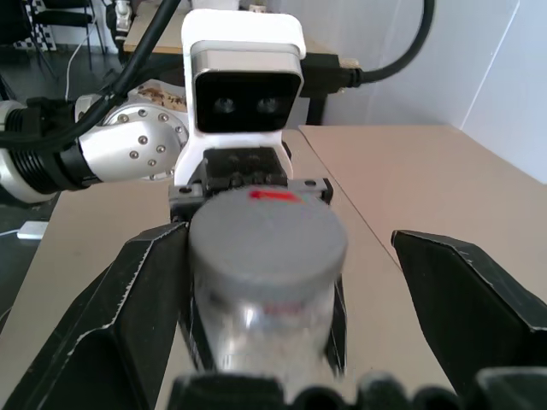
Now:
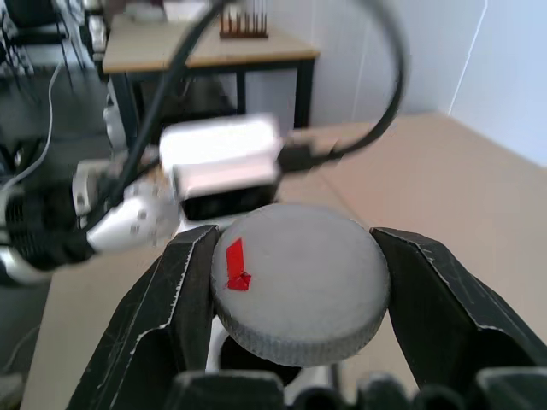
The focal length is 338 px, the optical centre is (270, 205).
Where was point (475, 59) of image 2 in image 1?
[492, 75]
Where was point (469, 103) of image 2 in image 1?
[482, 119]
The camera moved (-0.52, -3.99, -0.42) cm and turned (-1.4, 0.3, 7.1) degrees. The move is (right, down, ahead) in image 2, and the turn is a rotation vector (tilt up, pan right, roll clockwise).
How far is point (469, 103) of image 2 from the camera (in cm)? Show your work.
Match in image 1: (482, 119)
Lens distortion: small
Corrected for the turn = (482, 119) rotated by (1.4, -0.3, -7.1) degrees = (468, 85)
Shift in y = 85 - 103 = -18 px
Pixels from centre = 85 - 205 = -120 px
Depth = (focal length * move down - pixels from centre * move ahead) / shift = (338 * (-3.99) - (-120) * (-0.42)) / (-18) = (-1348.62 - 50.4) / (-18) = -1399.02 / (-18) = 77.7 cm
